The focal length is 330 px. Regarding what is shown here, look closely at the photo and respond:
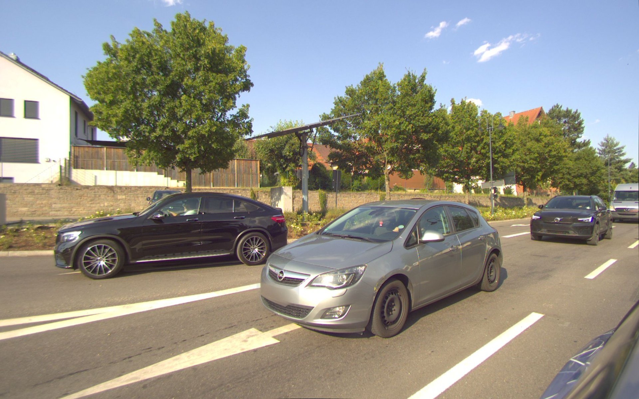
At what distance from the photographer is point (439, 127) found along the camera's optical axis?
16365mm

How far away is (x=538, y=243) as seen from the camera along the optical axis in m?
10.7

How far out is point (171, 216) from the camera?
21.6 feet

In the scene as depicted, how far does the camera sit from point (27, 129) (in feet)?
83.4

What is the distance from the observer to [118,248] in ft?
20.5

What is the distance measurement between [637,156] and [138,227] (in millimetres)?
70572

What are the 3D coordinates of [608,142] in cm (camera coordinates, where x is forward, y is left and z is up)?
(5453, -4834, 844)

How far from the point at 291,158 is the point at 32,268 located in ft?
75.9

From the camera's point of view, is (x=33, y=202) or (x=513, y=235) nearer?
(x=513, y=235)

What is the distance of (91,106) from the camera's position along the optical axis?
42.9 feet

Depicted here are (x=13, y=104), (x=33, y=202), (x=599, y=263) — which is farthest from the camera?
(x=13, y=104)

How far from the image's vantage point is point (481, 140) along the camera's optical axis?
78.9ft

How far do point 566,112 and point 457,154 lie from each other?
42.1m

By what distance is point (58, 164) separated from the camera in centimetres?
2616

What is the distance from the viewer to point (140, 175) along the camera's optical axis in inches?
1045

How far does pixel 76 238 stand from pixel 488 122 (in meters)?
24.5

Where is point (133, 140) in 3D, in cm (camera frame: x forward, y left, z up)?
(1228, 674, 196)

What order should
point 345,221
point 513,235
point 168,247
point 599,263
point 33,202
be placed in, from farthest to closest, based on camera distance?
point 33,202
point 513,235
point 599,263
point 168,247
point 345,221

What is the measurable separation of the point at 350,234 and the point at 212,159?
37.2 ft

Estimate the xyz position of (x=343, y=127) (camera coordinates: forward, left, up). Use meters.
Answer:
(17.71, -1.53, 3.52)

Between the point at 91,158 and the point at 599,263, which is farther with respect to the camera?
the point at 91,158

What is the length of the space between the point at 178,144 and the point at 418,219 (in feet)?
30.5

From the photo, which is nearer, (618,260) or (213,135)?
(618,260)
